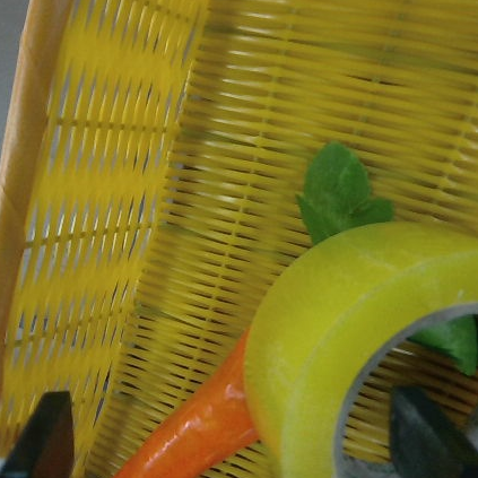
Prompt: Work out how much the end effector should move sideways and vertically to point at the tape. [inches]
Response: You'd go 1.5 in right and 1.7 in up.

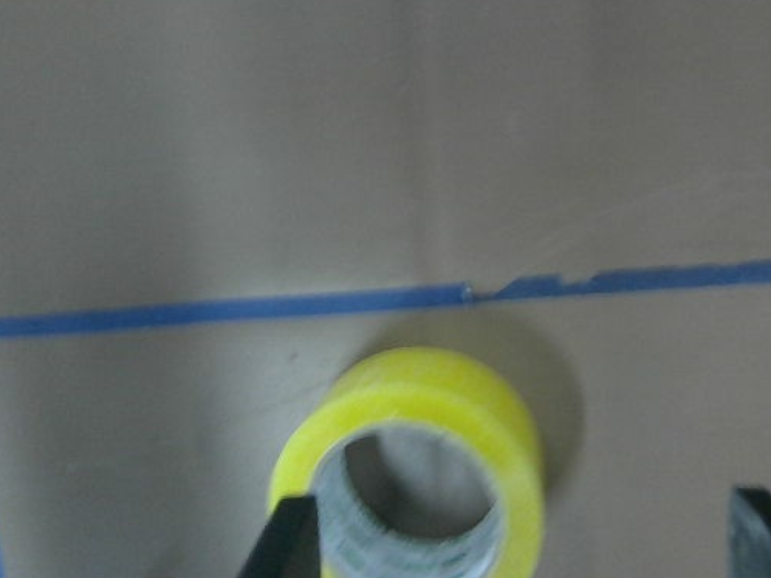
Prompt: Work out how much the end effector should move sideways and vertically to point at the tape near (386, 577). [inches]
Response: You'd go 1.9 in left and 3.7 in down.

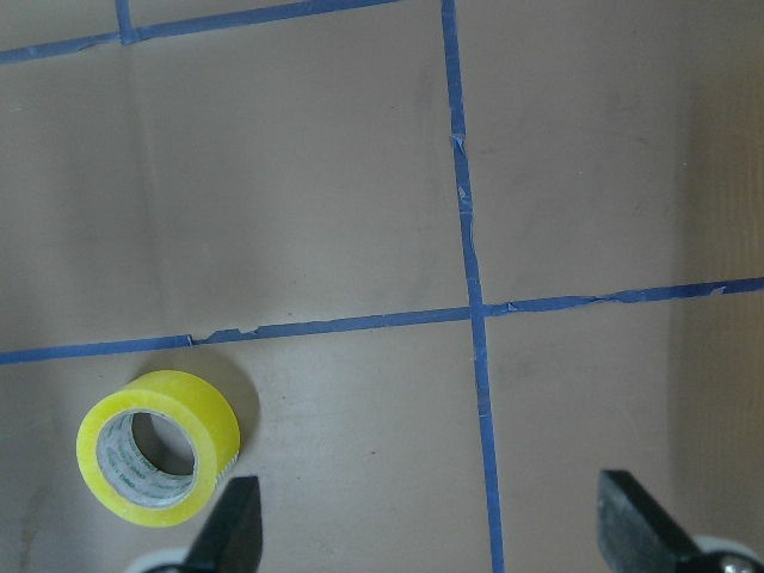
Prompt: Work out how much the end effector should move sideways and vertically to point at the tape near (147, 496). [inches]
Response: You'd go 7.9 in left and 5.2 in down.

